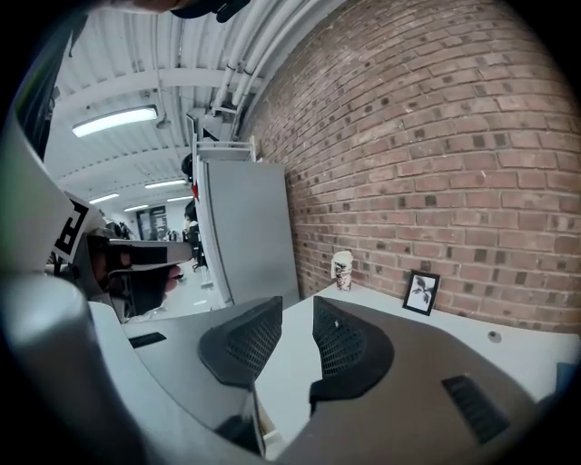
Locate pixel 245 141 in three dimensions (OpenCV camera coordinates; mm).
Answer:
(-729, -1273, 1662)

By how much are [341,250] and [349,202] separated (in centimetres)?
25.1

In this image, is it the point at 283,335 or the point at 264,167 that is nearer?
the point at 283,335

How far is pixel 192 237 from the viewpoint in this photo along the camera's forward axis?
2.845 m

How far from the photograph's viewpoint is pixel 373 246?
0.550m

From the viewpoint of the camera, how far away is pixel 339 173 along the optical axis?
0.620 meters

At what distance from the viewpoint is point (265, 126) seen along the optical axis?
1127 mm

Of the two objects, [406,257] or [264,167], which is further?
[264,167]

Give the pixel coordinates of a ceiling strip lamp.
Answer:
(111,119)

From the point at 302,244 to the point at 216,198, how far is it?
630 millimetres

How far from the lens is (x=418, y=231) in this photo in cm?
39.0

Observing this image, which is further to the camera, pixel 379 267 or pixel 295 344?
pixel 379 267

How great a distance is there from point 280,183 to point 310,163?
236mm

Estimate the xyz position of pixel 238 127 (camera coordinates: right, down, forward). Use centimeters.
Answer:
(-86.1, -151.9, 163.1)

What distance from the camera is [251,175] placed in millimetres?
759

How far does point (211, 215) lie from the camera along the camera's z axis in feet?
2.137

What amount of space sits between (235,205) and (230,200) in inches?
1.67

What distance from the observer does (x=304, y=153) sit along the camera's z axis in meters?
0.785
